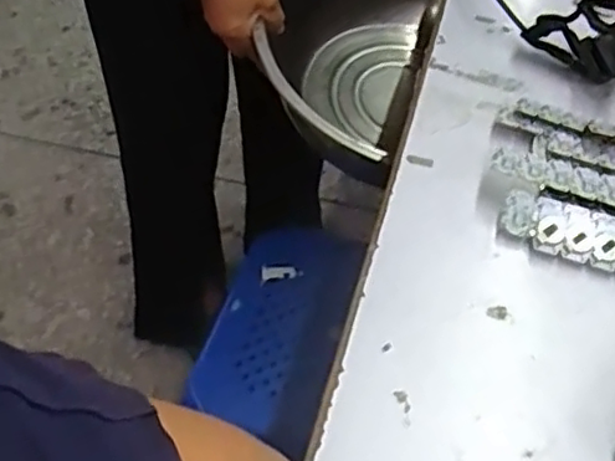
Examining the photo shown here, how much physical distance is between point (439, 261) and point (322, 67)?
497 millimetres

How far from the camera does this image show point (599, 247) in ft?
1.539

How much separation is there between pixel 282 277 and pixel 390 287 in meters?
0.429

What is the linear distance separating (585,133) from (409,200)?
147mm

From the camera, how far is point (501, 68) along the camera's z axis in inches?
24.68

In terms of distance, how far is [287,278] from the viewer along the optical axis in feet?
2.897

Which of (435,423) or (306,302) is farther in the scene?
(306,302)

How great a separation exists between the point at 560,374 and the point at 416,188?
161mm

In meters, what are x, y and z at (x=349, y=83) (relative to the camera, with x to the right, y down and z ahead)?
(0.054, -0.185, 0.916)

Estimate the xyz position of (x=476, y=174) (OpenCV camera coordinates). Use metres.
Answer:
(0.124, -0.041, 0.536)

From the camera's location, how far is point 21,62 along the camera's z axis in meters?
1.806

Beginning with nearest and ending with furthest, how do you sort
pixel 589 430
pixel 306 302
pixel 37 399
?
pixel 37 399 < pixel 589 430 < pixel 306 302

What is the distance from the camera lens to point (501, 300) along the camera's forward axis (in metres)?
0.459

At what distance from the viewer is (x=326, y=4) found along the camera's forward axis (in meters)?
0.822

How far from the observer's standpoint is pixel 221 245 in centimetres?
144.8

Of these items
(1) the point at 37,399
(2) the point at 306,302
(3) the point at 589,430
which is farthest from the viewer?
(2) the point at 306,302

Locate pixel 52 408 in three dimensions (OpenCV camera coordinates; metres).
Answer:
(-0.068, 0.047, 0.214)

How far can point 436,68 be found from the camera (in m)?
0.621

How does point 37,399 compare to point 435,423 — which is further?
point 435,423

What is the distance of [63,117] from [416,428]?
1486mm

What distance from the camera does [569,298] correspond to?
461 millimetres

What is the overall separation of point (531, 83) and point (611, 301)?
22.4 cm
